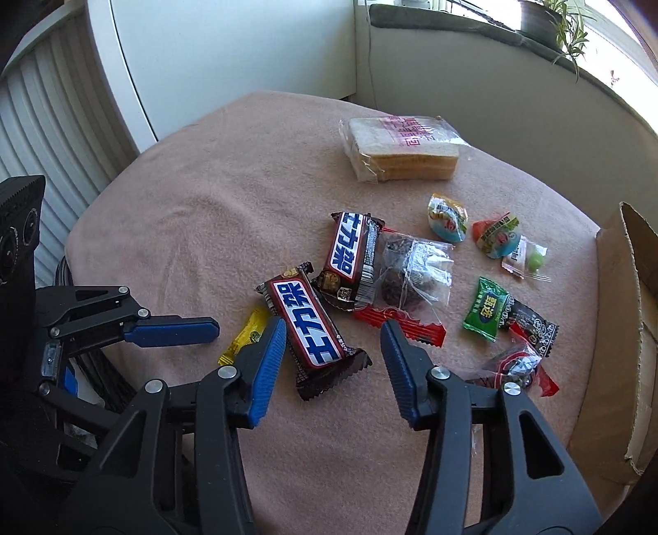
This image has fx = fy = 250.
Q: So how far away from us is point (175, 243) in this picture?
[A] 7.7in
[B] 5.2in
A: A
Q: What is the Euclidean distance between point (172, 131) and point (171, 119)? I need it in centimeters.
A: 2.3cm
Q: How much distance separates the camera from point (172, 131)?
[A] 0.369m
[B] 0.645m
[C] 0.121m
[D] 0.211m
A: A
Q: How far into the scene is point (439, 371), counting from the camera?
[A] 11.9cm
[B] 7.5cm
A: B
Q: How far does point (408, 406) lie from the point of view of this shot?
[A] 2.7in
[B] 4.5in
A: A
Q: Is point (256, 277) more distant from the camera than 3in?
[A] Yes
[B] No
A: A
